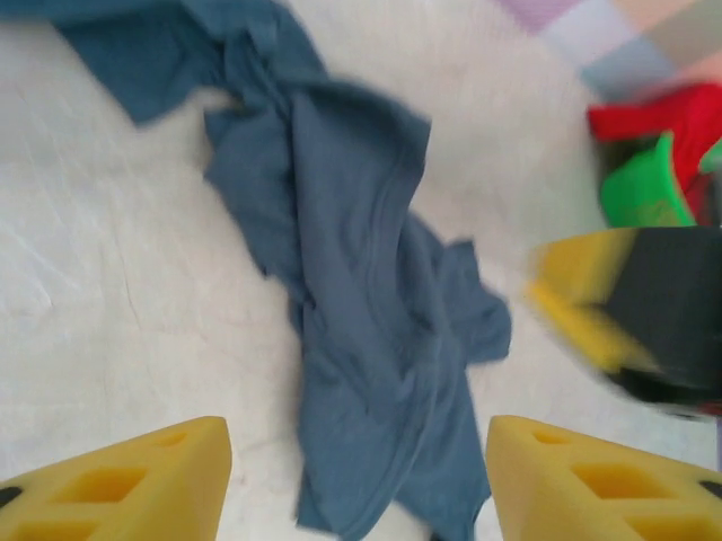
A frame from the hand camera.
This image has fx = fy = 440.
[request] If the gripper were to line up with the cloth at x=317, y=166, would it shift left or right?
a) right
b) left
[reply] b)
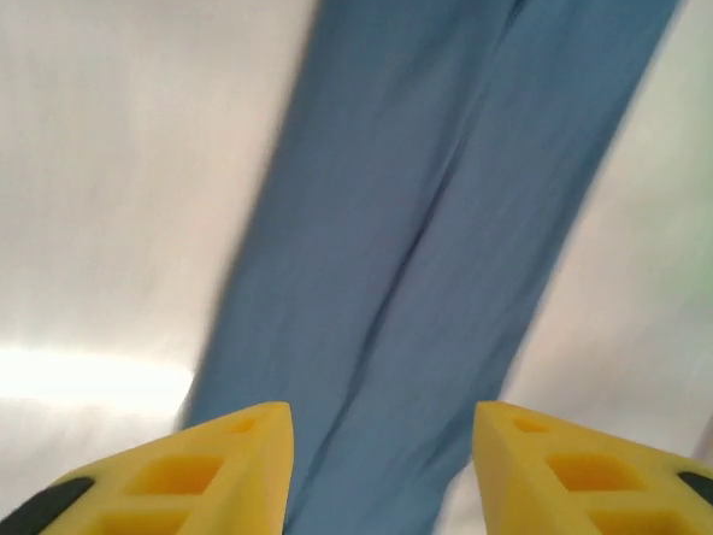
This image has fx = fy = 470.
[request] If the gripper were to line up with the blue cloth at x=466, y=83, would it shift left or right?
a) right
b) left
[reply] a)
